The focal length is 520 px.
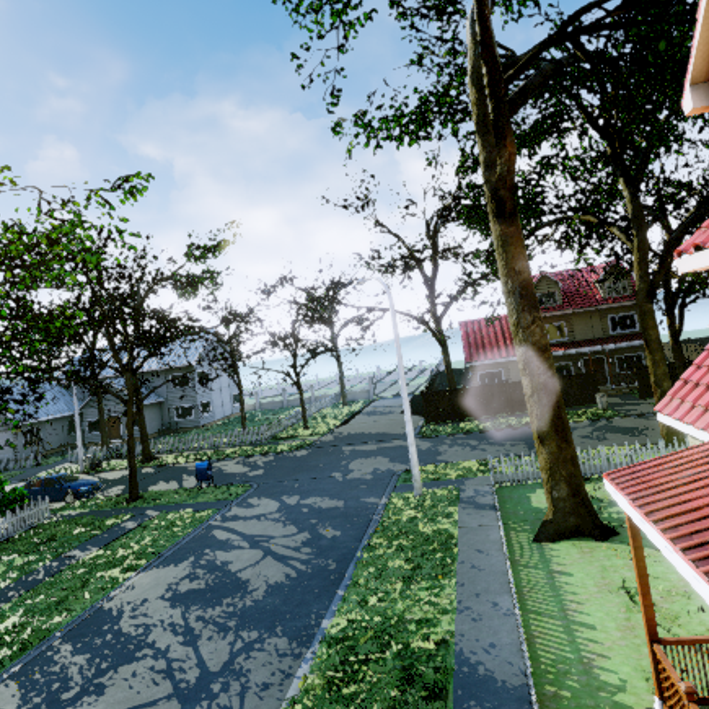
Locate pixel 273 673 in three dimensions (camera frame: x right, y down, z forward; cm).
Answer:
(-153, 601, 1060)

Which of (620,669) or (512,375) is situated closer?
(620,669)

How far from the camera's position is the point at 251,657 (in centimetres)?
1125

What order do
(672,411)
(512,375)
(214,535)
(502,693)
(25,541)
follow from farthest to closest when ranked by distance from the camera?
(512,375) > (25,541) > (214,535) > (672,411) > (502,693)

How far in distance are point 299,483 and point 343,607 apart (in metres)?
12.6

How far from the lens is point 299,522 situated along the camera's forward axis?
19397mm

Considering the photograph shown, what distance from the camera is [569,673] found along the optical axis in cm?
899

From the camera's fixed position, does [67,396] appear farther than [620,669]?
Yes

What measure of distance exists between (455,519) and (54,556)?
1388 centimetres

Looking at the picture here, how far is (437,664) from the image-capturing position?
32.2 ft

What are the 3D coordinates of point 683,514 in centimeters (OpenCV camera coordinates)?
(337, 161, 542)

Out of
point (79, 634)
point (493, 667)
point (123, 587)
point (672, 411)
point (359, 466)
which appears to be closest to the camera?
point (493, 667)

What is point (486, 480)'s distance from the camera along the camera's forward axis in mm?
20950

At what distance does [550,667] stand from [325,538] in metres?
9.17

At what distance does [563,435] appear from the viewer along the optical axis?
14290mm

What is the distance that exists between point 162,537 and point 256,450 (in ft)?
51.2

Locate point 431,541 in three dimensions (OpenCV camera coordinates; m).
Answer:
(2.20, 5.23, 15.29)

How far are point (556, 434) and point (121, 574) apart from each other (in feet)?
44.6

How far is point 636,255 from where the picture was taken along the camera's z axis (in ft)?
68.0

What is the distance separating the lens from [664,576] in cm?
1137

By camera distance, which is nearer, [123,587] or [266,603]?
[266,603]

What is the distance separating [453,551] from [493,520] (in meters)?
2.43

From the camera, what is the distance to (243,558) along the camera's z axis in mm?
16739
